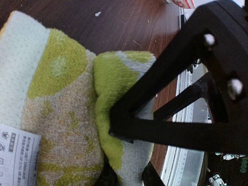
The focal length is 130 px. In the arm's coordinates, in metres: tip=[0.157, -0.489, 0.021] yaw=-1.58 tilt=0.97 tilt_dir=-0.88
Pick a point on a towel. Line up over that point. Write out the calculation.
Towel: pixel (58, 89)
Where the gripper would land: (114, 159)
Offset right in the image ≈ -0.055 m
Offset up in the image ≈ 0.051 m
Image right, in the arm's axes = (cos(yaw), sin(yaw)) = (cos(-1.58), sin(-1.58)) = (-0.009, -1.000)
Image up, in the arm's axes = (-sin(yaw), cos(yaw)) = (1.000, -0.009)
Move = offset right × image right + offset up × image up = -0.055 × (-0.009, -1.000) + 0.051 × (1.000, -0.009) = (0.051, 0.055) m
Goal = tip + move = (0.157, -0.489) + (0.051, 0.055) = (0.208, -0.434) m
Distance to move = √(0.051² + 0.055²) = 0.075 m
Lined up to begin with (within 0.02 m)? 0.075 ≥ 0.02, so no
